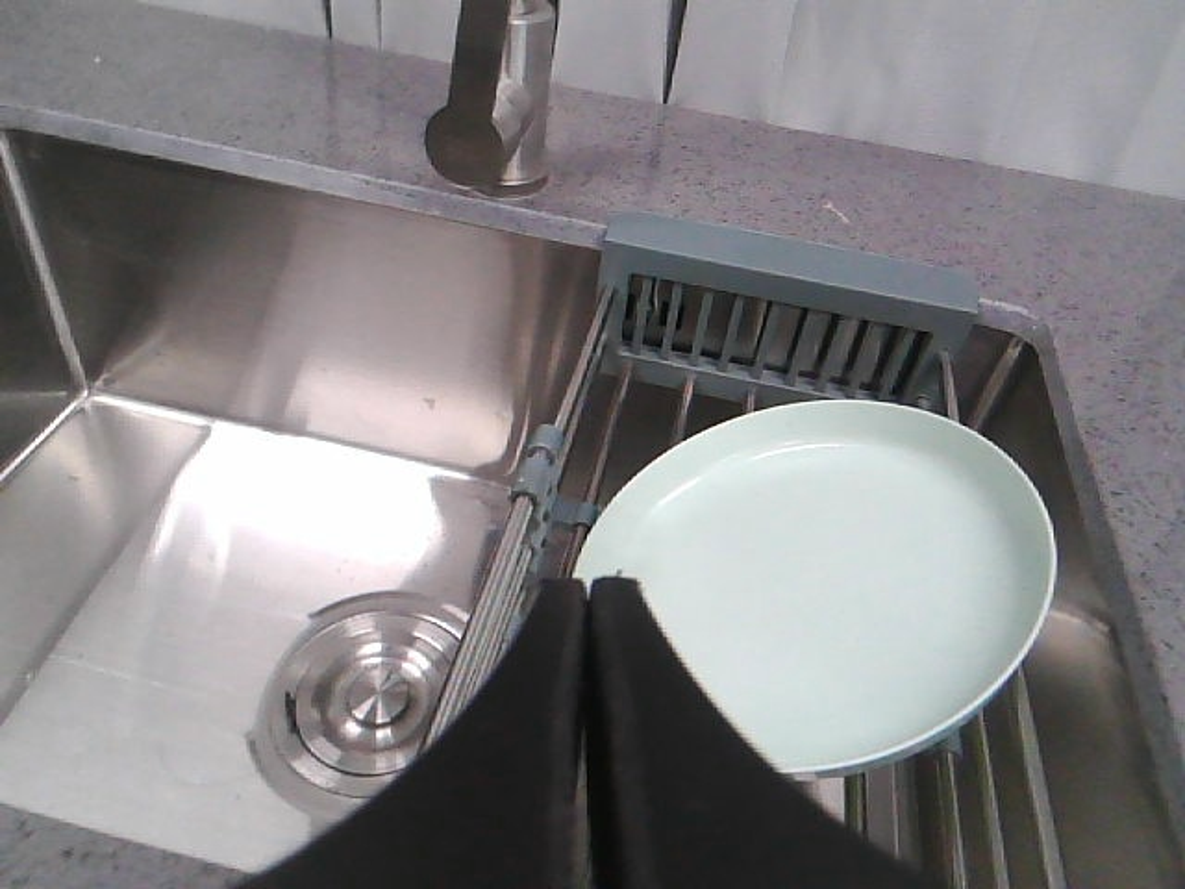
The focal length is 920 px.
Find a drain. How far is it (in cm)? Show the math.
Pixel: (356, 686)
Edge pixels: (309, 811), (389, 594)
Size in pixels = √((389 - 309)² + (811 - 594)²) = 231 px
Actual size ≈ 12.8 cm
Distance from the camera = focal length × actual size / size in pixels = 920 × 12.8 / 231 = 51.0 cm
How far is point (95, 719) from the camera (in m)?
0.482
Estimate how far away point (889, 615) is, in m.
0.351
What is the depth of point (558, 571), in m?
0.410
